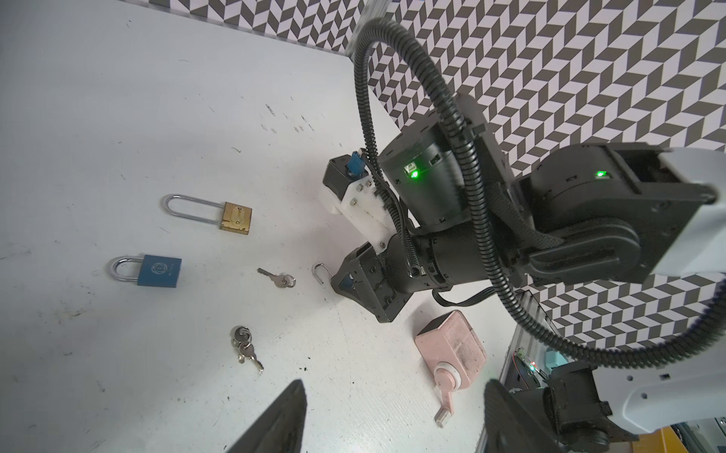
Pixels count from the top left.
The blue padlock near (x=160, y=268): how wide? It's about 23 millimetres across.
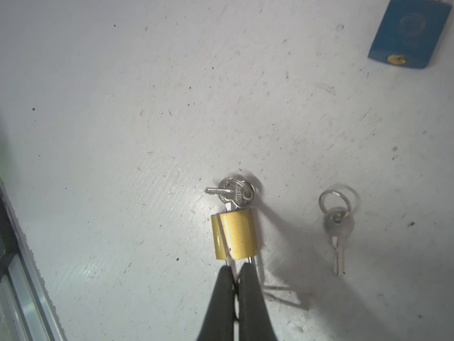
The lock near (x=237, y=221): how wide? It's about 24 millimetres across.
